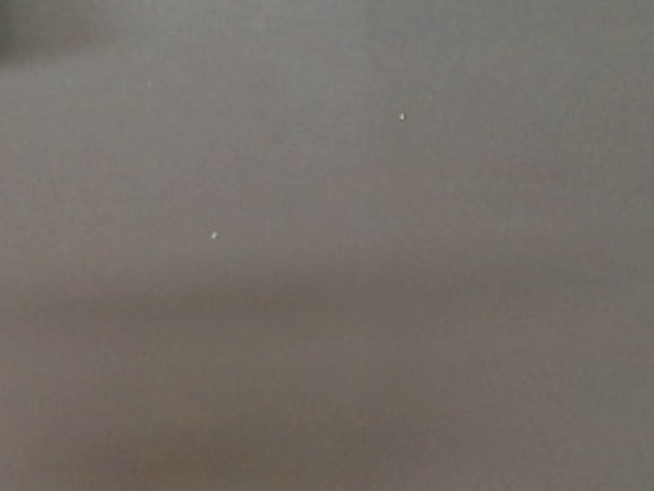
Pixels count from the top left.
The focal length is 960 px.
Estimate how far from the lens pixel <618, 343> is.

Approx. 0.607 m.

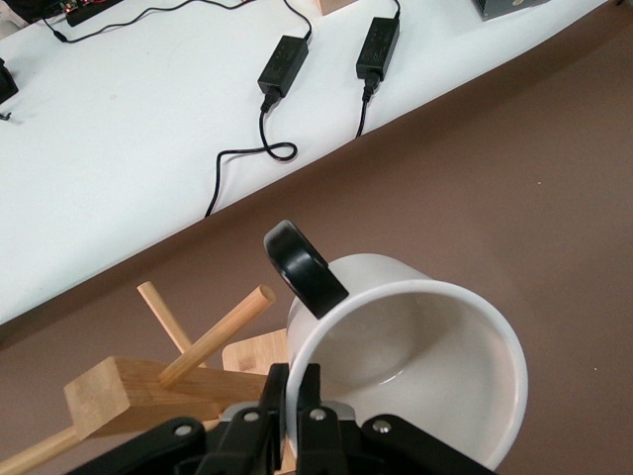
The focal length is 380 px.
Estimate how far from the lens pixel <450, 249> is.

Approx. 0.498 m.

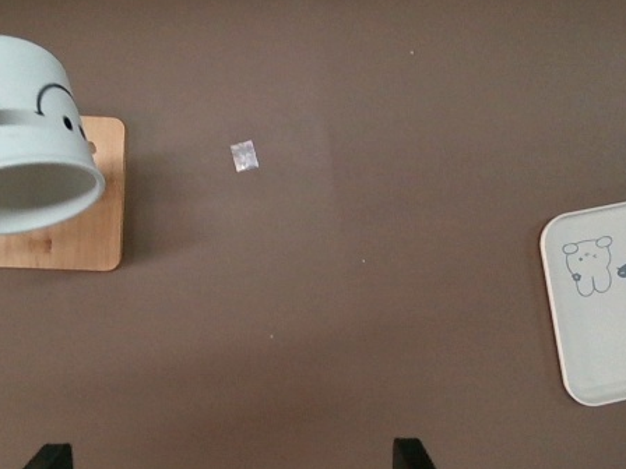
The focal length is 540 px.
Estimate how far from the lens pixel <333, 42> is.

Approx. 0.596 m.

